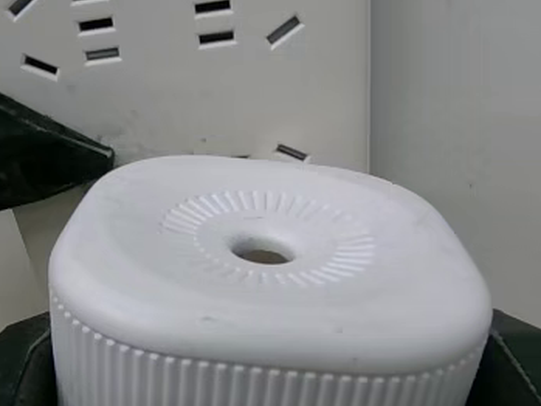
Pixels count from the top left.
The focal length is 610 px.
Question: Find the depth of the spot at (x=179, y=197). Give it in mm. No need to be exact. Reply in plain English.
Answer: Along the camera's viewing axis, the spot at (x=179, y=197) is 96 mm out.

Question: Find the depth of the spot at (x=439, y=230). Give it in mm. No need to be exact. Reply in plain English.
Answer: Along the camera's viewing axis, the spot at (x=439, y=230) is 92 mm out.

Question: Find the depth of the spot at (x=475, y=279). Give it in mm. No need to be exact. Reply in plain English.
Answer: Along the camera's viewing axis, the spot at (x=475, y=279) is 79 mm out.

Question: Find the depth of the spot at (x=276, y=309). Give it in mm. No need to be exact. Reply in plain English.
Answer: Along the camera's viewing axis, the spot at (x=276, y=309) is 66 mm out.

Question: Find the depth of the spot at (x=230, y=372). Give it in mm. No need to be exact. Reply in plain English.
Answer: Along the camera's viewing axis, the spot at (x=230, y=372) is 62 mm out.

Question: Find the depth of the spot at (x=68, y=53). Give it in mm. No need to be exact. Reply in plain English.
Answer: Along the camera's viewing axis, the spot at (x=68, y=53) is 127 mm out.

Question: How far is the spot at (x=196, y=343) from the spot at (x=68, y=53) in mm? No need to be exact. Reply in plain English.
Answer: The spot at (x=196, y=343) and the spot at (x=68, y=53) are 88 mm apart.

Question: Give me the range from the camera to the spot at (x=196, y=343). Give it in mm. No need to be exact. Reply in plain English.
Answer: From the lens, the spot at (x=196, y=343) is about 62 mm away.

